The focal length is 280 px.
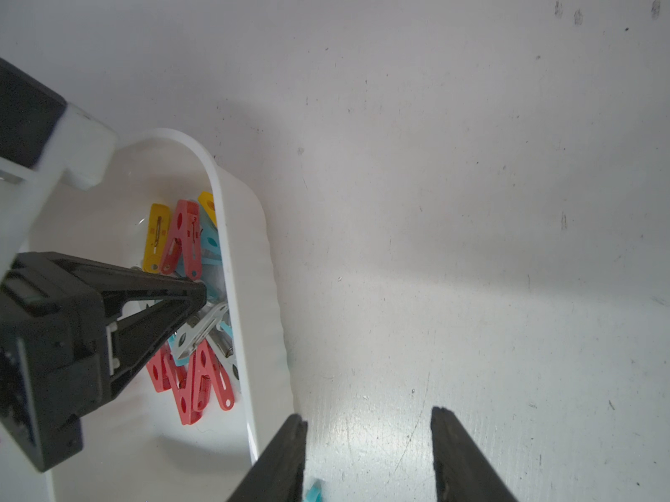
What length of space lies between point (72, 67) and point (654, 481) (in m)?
0.523

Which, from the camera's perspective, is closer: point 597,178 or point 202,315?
point 597,178

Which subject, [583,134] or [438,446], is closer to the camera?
[438,446]

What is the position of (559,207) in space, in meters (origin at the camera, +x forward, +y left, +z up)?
(0.170, -0.136, 0.025)

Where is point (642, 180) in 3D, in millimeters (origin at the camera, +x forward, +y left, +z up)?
(161, -176, 38)

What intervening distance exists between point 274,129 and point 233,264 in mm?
111

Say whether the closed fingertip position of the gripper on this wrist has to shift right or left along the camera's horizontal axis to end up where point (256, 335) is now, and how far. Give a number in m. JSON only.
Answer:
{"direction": "left", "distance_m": 0.053}

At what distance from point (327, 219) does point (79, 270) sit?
0.477 feet

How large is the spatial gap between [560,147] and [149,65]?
1.053 ft

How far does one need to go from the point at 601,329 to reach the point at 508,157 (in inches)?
4.31

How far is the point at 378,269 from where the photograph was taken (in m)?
0.194

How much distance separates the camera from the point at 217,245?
214 mm

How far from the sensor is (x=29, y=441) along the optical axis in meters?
0.118

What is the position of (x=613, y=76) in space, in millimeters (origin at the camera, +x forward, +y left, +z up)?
(167, -165, 96)

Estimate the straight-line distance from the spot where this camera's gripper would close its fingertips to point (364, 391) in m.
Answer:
0.107

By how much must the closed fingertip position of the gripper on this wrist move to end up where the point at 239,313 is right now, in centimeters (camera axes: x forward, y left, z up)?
(6.3, 5.9, 2.0)

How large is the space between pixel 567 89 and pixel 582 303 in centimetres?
12.2

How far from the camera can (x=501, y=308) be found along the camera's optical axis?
175mm

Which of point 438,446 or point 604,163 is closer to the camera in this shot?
point 438,446

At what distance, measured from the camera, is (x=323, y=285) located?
7.96 inches

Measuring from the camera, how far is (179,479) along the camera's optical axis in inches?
8.52

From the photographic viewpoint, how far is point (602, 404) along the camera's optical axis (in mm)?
160

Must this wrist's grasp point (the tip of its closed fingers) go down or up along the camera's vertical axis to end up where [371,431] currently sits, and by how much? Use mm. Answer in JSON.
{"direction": "down", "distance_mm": 63}

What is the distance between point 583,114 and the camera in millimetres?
170

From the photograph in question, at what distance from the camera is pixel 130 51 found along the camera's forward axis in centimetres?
25.2
